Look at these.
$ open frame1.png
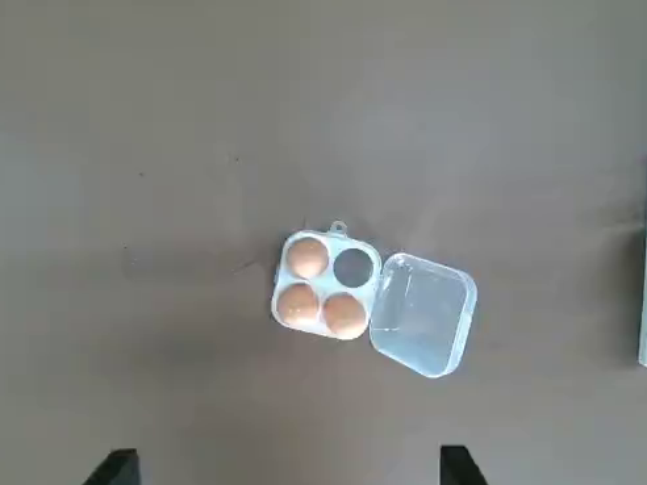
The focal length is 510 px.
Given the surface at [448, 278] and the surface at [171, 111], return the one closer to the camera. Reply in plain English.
When the surface at [448, 278] and the surface at [171, 111] are compared by distance to the camera, the closer is the surface at [448, 278].

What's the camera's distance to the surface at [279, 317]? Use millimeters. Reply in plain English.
The surface at [279, 317] is at a depth of 494 mm.

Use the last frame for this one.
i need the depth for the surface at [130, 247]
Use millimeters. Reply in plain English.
The camera is separated from the surface at [130, 247] by 554 mm.

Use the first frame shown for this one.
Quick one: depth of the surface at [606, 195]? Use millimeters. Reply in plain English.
The range from the camera to the surface at [606, 195] is 533 mm.

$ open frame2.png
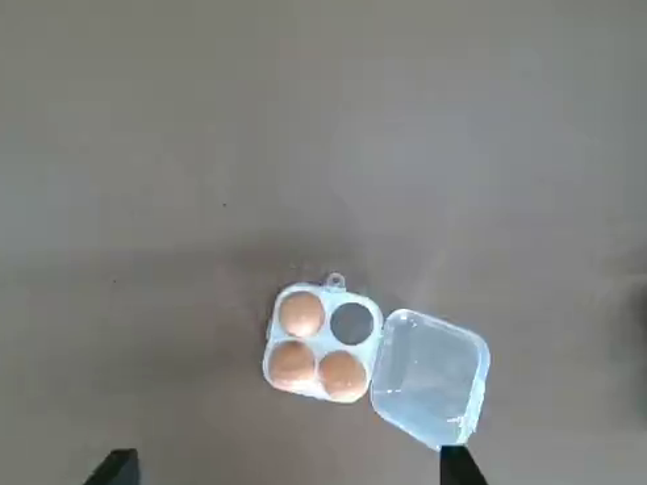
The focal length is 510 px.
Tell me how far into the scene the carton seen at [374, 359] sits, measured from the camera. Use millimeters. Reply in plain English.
From the lens, the carton seen at [374, 359] is about 451 mm away.

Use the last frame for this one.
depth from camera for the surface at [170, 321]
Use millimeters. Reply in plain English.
The camera is separated from the surface at [170, 321] by 504 mm.

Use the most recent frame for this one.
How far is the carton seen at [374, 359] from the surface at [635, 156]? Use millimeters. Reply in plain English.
The direct distance between the carton seen at [374, 359] and the surface at [635, 156] works out to 314 mm.

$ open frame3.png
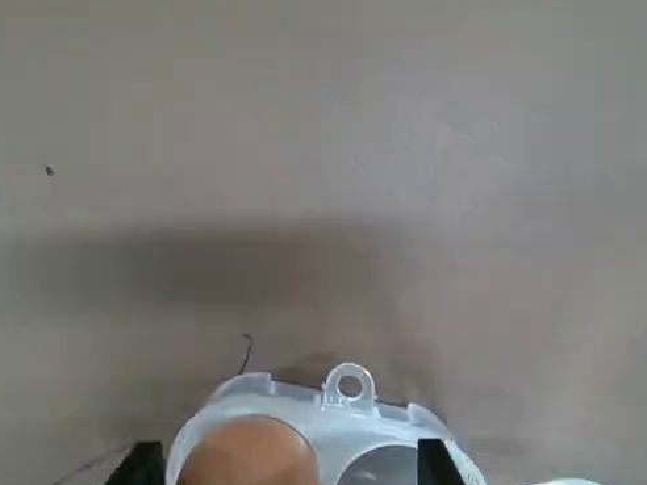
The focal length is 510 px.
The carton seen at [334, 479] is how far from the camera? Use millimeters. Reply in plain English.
The estimated depth of the carton seen at [334, 479] from the camera is 155 mm.

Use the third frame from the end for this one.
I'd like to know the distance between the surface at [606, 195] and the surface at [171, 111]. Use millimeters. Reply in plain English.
The actual distance between the surface at [606, 195] and the surface at [171, 111] is close to 463 mm.

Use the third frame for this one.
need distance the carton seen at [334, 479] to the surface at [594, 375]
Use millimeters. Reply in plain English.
The straight-line distance between the carton seen at [334, 479] and the surface at [594, 375] is 105 mm.

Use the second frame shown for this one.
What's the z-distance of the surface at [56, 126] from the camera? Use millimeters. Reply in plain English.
The range from the camera to the surface at [56, 126] is 494 mm.

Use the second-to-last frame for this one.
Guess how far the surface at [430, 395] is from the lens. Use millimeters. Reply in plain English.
From the lens, the surface at [430, 395] is about 440 mm away.

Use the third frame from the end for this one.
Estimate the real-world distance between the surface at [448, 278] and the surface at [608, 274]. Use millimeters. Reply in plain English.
The Euclidean distance from the surface at [448, 278] to the surface at [608, 274] measures 203 mm.

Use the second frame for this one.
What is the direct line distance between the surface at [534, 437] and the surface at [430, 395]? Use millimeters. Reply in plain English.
Taking depth into account, the surface at [534, 437] and the surface at [430, 395] are 150 mm apart.

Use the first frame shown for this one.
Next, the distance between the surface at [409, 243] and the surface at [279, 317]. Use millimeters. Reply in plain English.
Going straight from the surface at [409, 243] to the surface at [279, 317] covers 160 mm.

